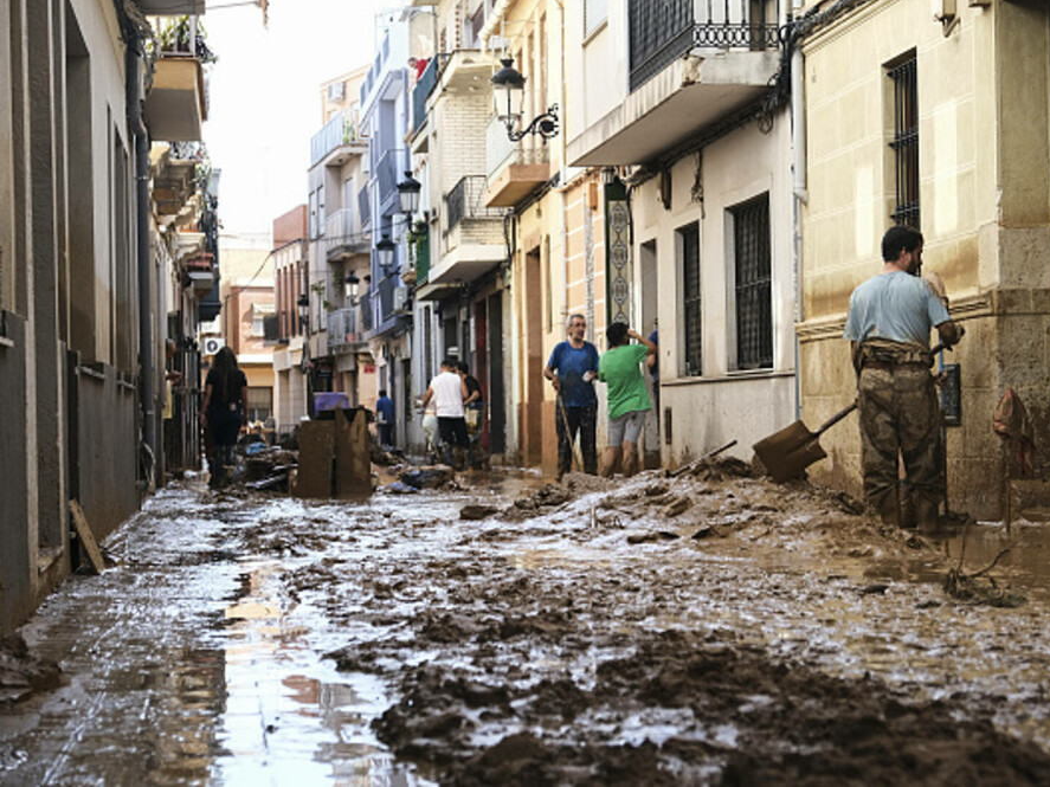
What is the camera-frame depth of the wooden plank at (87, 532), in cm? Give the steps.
Edges: (69, 500), (102, 573)
Physical size across the line of sight: about 40.9 cm
Apparent size = sqrt((102 - 69)^2 + (573 - 500)^2) = 80 px
Focal length: about 1740 px
Depth = focal length * physical size / apparent size = 1740 * 40.9 / 80 = 889.6 cm
